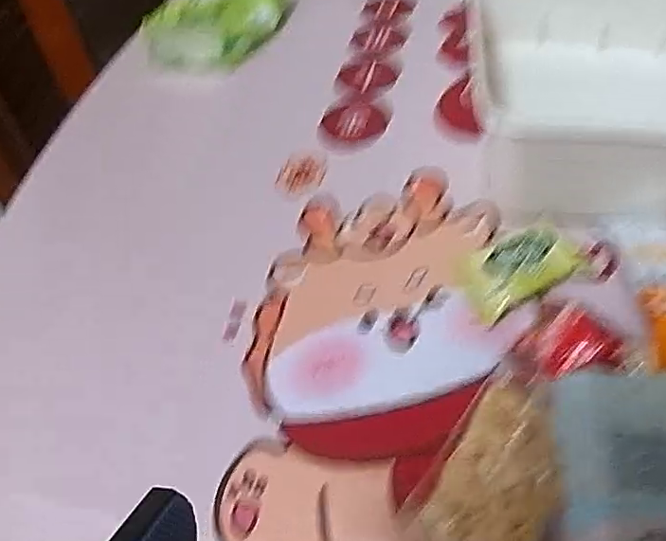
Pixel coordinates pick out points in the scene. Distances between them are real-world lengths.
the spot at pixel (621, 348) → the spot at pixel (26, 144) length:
138.0 cm
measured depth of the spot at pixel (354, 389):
33.2 cm
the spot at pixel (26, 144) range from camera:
126.1 cm
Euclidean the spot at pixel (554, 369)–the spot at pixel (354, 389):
11.4 cm
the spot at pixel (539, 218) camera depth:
36.2 cm
